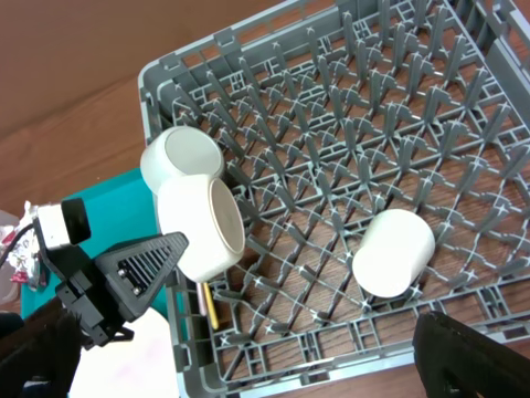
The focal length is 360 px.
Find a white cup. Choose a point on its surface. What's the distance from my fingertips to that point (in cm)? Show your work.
Where the fingertips would meet: at (245, 329), depth ≈ 9.5 cm
White cup: at (398, 244), depth ≈ 35.0 cm
Ahead = object depth − fingertip depth = 35.0 − 9.5 = 25.5 cm
Right of the fingertips ≈ 14.9 cm
Down from the fingertips ≈ 1.2 cm
Distance = √(ahead² + right² + down²) = √(25.5² + 14.9² + 1.2²) = 29.6 cm
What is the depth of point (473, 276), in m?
0.40
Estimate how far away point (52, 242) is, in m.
0.31
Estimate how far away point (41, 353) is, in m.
0.08
